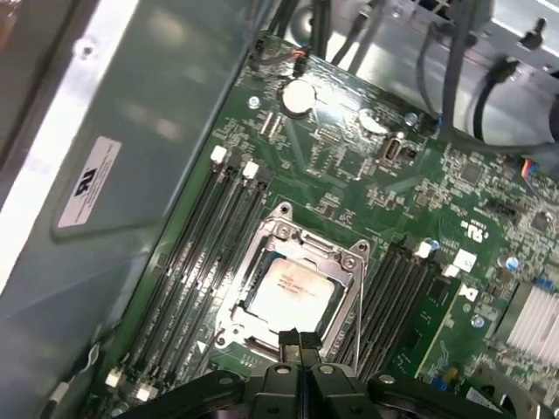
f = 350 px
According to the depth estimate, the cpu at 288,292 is 21.9 cm from the camera.
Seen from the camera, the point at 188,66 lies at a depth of 14.4 cm.
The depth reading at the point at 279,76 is 22.1 cm.
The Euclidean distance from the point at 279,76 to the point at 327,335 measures 17.1 cm.
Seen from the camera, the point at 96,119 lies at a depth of 9.6 cm.
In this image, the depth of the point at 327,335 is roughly 22.7 cm.
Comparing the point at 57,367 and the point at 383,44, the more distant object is the point at 383,44.
